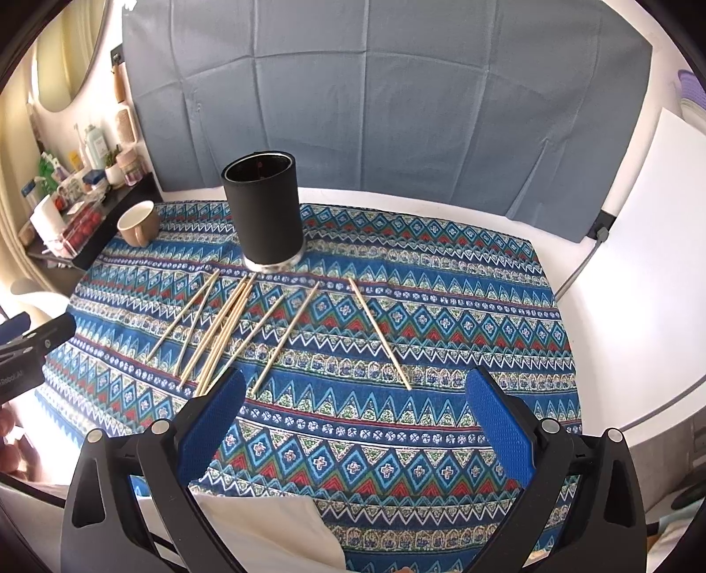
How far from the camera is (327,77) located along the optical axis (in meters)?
0.362

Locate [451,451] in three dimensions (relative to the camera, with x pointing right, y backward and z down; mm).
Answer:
(116, -262, 184)

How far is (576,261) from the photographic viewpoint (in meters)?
0.561

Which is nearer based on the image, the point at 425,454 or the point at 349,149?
the point at 425,454

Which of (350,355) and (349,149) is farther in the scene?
(349,149)

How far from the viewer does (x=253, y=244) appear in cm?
38.3

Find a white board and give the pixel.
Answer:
(653, 247)

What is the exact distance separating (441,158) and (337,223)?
0.242 m

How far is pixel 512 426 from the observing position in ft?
0.227

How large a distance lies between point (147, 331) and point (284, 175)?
318mm

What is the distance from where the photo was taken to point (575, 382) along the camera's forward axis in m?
0.304

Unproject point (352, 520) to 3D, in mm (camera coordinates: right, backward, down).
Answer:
(1, -211, 239)

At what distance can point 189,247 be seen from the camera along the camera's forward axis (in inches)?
17.91

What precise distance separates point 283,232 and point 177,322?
216mm

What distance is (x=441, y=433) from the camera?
276mm

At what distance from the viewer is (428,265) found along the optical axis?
0.443 m

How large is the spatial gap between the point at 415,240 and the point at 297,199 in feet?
0.741

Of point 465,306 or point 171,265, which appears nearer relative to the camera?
point 465,306
